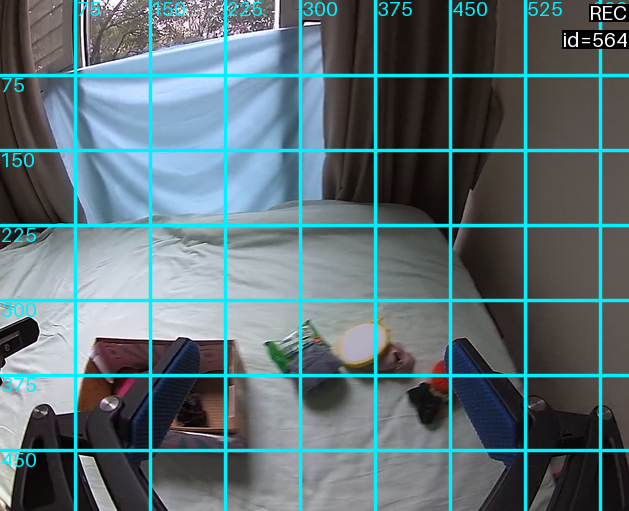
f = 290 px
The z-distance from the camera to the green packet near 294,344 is 53.5cm.
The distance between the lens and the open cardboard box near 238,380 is 43.2cm.
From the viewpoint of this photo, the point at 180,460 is 36.2cm away.
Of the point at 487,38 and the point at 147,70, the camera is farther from the point at 147,70.
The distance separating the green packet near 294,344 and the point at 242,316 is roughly 15.1cm.
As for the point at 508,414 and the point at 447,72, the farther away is the point at 447,72.
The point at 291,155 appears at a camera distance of 105.6cm.
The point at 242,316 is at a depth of 61.8cm.
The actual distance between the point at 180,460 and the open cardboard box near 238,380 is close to 19.4cm.
